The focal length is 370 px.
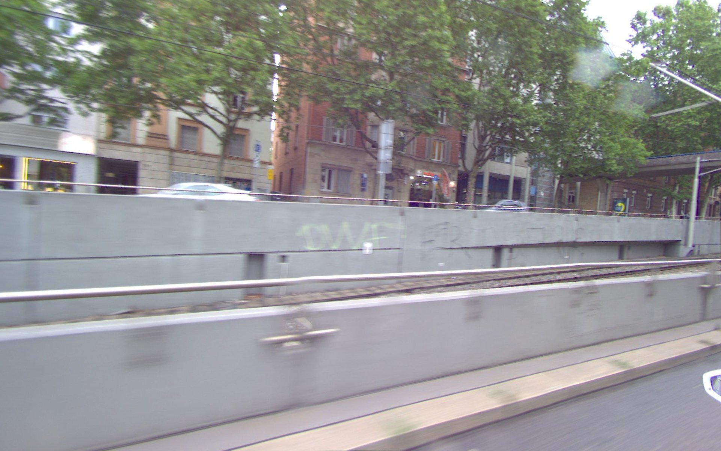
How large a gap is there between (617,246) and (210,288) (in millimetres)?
21503

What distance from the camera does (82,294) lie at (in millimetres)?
8876

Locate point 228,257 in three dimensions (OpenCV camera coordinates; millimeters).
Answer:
(-3803, 784, 10418)

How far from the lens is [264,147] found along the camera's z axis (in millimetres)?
28510

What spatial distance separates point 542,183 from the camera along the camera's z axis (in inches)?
1689

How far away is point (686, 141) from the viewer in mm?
36246

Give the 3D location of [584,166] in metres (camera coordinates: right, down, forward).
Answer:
(20.33, -5.44, 34.01)

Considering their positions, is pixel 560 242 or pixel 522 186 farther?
pixel 522 186

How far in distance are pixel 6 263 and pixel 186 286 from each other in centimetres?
365

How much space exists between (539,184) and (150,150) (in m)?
39.0

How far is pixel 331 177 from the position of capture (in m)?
31.0

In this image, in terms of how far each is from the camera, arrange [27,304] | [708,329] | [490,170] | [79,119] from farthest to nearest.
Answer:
[490,170] → [79,119] → [27,304] → [708,329]

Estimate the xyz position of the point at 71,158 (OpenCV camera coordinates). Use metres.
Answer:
(-18.35, -4.20, 23.30)

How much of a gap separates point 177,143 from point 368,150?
44.5 ft

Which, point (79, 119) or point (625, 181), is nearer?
point (79, 119)

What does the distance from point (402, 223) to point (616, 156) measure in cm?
2813

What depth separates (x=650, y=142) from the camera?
41.2m

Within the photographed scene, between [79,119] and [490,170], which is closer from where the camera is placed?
[79,119]

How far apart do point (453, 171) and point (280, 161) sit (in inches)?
692

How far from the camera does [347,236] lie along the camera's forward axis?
12.2 meters

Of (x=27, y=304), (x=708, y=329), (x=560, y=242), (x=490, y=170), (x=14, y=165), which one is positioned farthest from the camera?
(x=490, y=170)

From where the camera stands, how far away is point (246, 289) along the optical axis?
11.0 m

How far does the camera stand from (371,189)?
26854mm
